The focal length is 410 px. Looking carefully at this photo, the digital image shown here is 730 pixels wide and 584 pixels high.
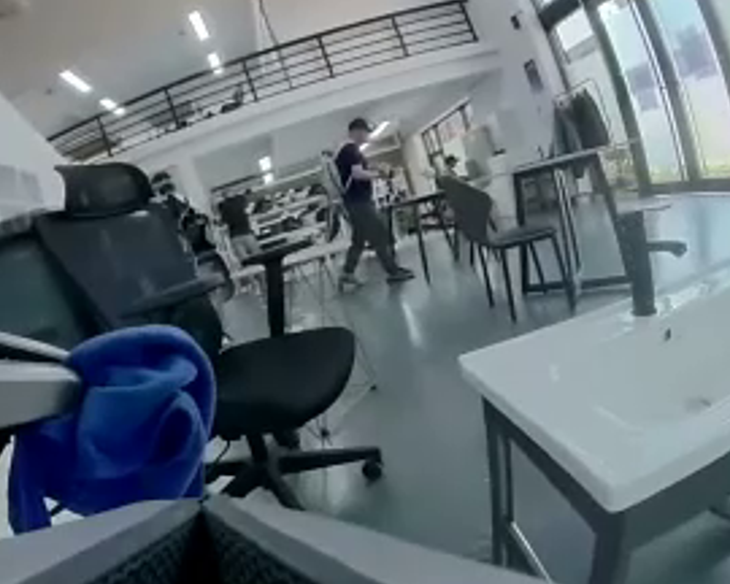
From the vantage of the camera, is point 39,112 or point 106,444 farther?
point 39,112

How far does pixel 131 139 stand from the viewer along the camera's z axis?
208.78 inches

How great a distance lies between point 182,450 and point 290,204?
6051mm

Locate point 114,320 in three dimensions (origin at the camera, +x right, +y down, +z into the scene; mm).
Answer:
(-584, 68, 846)

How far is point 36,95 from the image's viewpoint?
447.0cm

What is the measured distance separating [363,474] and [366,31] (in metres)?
6.249

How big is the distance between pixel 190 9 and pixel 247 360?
6187mm

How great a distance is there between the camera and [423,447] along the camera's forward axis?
4.130 ft

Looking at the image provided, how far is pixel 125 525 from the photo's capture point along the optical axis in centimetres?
7.5

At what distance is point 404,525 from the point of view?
3.075 feet

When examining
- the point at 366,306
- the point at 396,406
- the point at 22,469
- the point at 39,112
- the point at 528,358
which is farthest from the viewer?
the point at 39,112

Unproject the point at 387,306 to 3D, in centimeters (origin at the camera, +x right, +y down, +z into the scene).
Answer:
(16.2, 10.4, 299.4)

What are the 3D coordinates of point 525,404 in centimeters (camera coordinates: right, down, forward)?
(20.9, 13.8, 53.7)

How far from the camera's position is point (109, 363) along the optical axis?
181 mm

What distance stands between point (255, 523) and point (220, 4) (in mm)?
6840

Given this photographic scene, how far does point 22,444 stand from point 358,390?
5.399 feet

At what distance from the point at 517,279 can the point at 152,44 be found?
572.9cm

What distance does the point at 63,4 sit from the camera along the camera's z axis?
4.170m

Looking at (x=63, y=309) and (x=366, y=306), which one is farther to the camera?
(x=366, y=306)

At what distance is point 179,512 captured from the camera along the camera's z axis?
3.41 inches

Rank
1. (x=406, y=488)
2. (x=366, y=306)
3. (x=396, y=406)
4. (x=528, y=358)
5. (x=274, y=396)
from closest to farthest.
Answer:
(x=528, y=358) < (x=274, y=396) < (x=406, y=488) < (x=396, y=406) < (x=366, y=306)

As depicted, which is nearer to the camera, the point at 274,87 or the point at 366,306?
the point at 366,306

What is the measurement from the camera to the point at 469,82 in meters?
6.203
